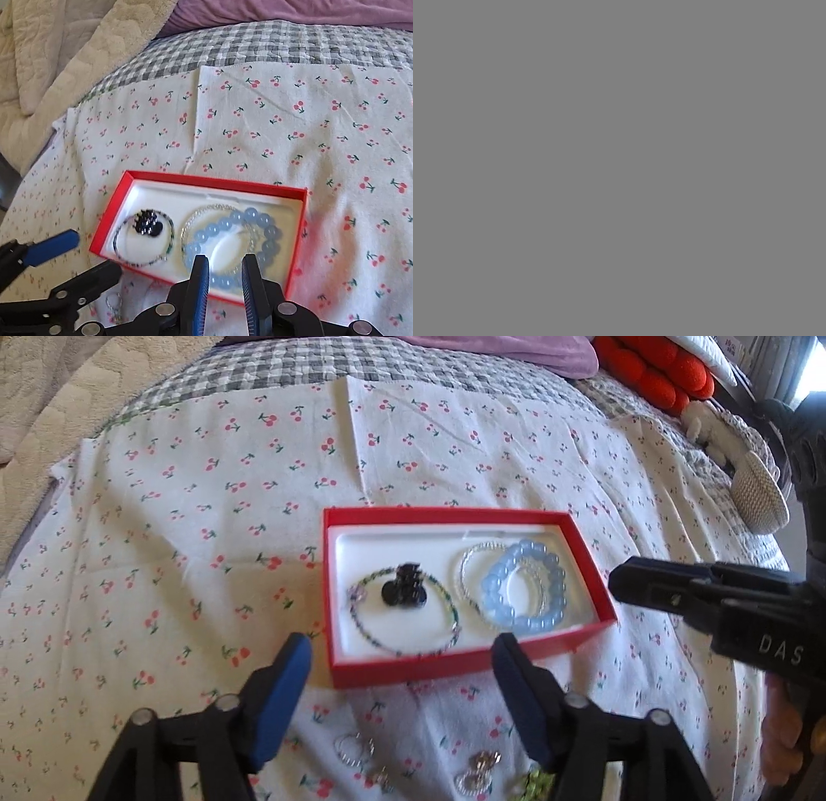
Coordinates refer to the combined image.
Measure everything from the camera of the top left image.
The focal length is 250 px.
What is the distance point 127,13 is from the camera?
506 mm

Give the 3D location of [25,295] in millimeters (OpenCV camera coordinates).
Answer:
(-282, 178, 261)

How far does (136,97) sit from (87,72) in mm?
240

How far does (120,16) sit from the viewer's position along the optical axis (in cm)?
51.4

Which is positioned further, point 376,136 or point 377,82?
point 377,82

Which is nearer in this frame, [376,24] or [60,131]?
[376,24]

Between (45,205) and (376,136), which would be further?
(45,205)

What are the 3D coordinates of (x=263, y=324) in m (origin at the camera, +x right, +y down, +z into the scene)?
(0.017, 0.049, 0.065)

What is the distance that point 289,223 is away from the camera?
17.5 centimetres

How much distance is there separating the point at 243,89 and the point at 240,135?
0.212 feet

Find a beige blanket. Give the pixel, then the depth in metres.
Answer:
(65, 19), 0.564 metres

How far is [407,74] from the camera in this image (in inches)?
9.23

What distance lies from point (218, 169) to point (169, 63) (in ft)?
0.786

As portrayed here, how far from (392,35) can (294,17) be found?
0.198m

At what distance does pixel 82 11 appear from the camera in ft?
1.972

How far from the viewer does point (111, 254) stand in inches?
8.17

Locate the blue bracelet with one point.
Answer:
[225, 226]

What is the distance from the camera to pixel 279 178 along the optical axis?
0.235m

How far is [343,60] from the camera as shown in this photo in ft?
0.929
